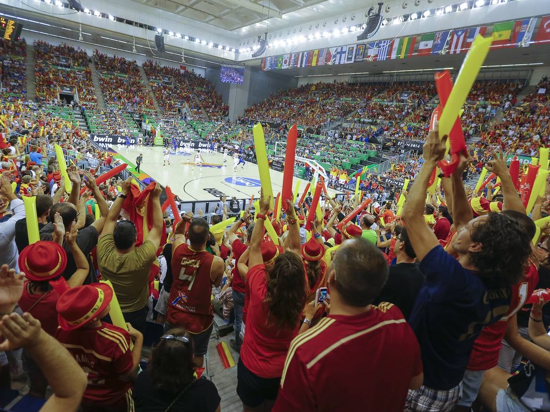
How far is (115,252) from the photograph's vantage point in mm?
2336

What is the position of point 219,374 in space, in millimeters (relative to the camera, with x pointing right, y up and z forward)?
(-515, -1552, 2786)

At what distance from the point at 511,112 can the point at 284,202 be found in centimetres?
2568

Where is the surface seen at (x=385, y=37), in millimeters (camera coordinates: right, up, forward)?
(7727, 11892, 21867)

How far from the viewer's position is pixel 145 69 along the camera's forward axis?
37.7 m

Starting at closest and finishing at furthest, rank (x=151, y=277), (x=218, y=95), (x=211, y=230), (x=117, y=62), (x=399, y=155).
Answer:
(x=151, y=277) < (x=211, y=230) < (x=399, y=155) < (x=117, y=62) < (x=218, y=95)

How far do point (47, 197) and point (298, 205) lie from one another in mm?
7582

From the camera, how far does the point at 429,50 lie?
62.9 ft

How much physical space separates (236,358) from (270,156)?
79.8 ft

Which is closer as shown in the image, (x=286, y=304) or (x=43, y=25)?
(x=286, y=304)

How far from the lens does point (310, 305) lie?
5.59 feet

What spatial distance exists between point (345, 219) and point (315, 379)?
4235mm

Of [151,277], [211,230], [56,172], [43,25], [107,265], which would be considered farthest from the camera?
[43,25]

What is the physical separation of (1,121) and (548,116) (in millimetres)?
28841

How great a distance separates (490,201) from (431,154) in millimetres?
3585

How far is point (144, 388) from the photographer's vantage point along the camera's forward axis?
151cm

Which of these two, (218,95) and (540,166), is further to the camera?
(218,95)

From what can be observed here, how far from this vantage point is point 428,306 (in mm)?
1495

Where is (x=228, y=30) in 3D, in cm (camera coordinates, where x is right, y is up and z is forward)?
(-513, 1920, 3297)

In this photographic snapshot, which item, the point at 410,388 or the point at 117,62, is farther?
the point at 117,62

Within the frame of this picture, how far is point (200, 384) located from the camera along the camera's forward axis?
1.55m

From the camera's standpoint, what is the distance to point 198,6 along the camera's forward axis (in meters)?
27.6

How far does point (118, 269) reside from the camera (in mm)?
2306
